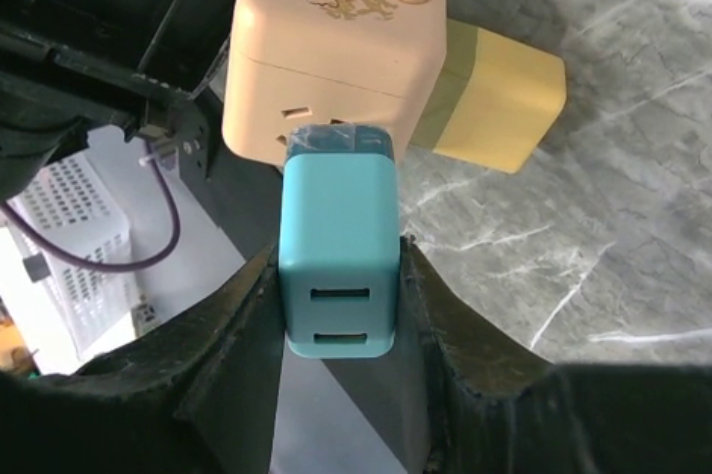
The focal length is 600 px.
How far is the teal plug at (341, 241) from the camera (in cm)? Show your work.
True size ≈ 2.4 cm
Edges: (281, 241), (397, 241)
Apparent size = 397 − 281 = 116 px
Distance from the camera = focal length × true size / apparent size = 600 × 2.4 / 116 = 12.4 cm
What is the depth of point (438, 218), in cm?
28.3
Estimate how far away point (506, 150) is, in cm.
18.9
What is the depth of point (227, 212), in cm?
47.5
